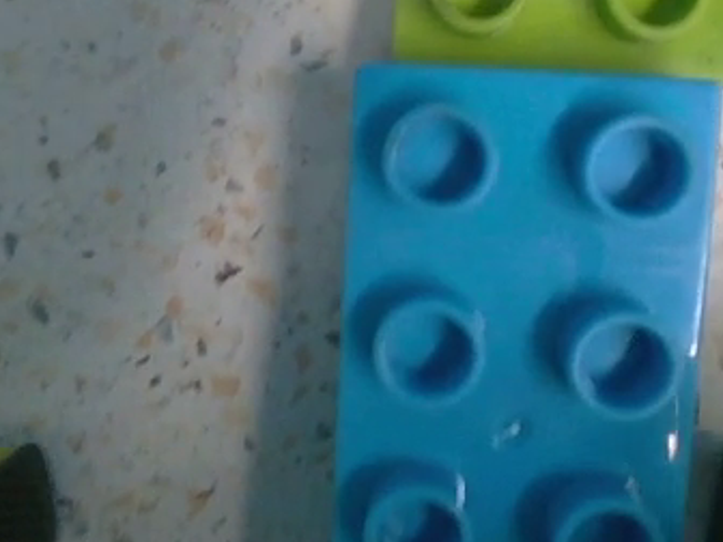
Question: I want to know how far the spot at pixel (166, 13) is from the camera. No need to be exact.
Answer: 9 cm

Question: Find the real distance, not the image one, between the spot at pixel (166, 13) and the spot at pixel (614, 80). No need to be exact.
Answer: 5 cm

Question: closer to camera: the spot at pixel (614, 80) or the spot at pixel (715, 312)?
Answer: The spot at pixel (614, 80)

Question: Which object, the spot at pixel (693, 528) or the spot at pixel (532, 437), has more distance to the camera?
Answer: The spot at pixel (693, 528)

